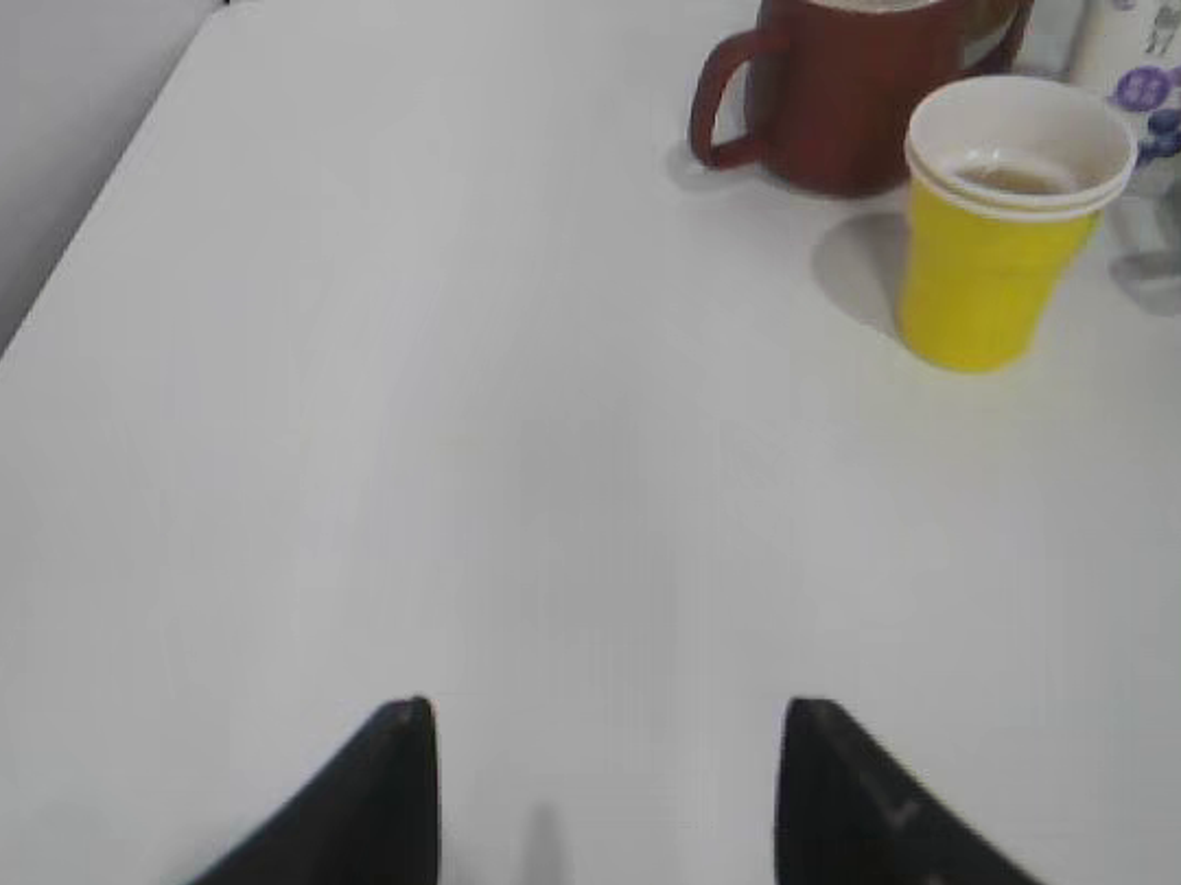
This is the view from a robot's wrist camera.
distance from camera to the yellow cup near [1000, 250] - 13.8 in.
